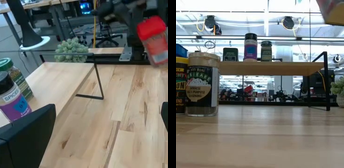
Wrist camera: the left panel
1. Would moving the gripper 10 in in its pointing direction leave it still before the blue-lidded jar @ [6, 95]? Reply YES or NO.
NO
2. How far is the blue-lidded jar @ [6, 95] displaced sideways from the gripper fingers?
16.0 cm left
